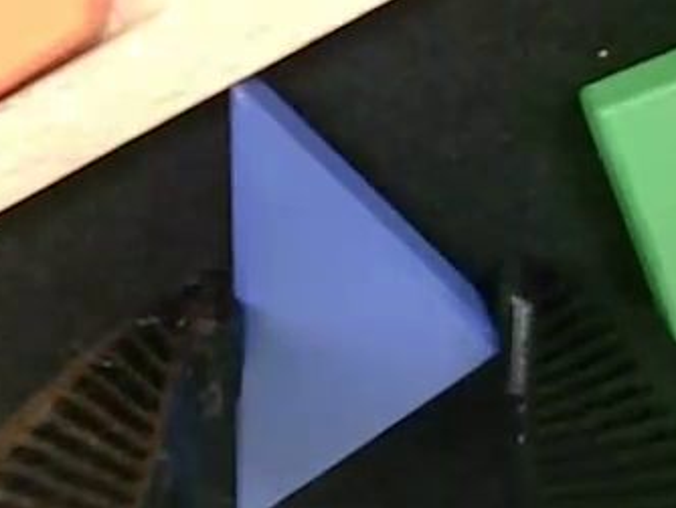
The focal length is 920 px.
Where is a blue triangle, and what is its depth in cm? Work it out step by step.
Pixel: (363, 326)
Edge pixels: (242, 301), (478, 297)
Apparent size = √((478 - 242)² + (301 - 297)²) = 236 px
Actual size ≈ 3.1 cm
Depth = focal length · actual size / apparent size = 920 · 3.1 / 236 = 12.1 cm
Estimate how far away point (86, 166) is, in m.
0.113
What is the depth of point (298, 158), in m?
0.108
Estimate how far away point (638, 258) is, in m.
0.122
